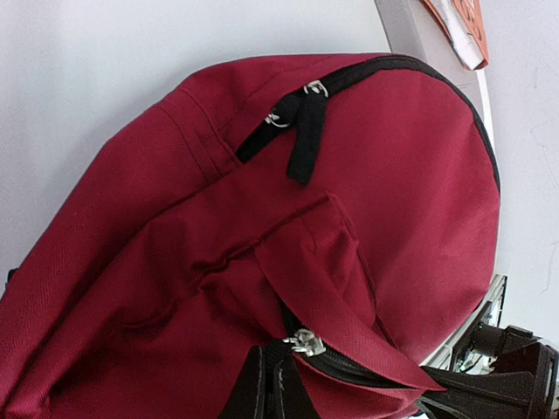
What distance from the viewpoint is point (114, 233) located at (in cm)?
11.6

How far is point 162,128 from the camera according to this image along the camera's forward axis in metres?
0.128

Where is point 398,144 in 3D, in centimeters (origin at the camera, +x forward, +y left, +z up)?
(16.8, -7.7, 3.6)

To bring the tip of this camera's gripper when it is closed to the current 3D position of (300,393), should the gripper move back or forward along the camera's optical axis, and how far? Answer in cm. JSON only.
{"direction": "back", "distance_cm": 2.9}

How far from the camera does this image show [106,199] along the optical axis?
0.114m

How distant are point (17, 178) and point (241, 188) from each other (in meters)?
0.122

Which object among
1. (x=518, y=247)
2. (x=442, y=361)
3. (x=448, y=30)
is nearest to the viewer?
(x=448, y=30)

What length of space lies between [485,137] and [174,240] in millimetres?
242

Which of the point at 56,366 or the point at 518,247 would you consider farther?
the point at 518,247

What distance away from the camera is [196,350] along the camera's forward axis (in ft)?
0.366

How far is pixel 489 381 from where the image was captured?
118 mm

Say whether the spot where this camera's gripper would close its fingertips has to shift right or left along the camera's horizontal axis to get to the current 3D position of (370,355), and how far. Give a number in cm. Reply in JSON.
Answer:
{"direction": "right", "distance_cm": 3.6}

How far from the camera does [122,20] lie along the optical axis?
139 mm

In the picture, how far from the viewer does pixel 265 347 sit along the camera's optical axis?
0.087 m

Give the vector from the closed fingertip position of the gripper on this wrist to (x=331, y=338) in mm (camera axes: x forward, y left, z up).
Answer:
(0, -20, 6)

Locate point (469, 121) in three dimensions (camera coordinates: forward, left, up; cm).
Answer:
(19.0, -15.3, 6.4)

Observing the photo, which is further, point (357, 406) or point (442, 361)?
point (442, 361)

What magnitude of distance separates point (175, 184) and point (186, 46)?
0.096 m

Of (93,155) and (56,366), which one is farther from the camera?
(93,155)

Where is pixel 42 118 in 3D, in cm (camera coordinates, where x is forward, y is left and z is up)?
(12.2, 12.3, 4.6)

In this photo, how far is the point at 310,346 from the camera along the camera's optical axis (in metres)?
0.095

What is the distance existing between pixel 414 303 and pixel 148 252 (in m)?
0.169

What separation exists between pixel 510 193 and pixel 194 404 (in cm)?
69.5

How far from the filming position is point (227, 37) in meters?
0.177

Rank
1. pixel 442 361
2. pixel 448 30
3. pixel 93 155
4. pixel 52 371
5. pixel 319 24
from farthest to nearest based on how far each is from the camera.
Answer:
1. pixel 442 361
2. pixel 448 30
3. pixel 319 24
4. pixel 93 155
5. pixel 52 371

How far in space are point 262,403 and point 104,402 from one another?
0.092m

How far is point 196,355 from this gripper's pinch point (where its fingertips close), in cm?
3.8
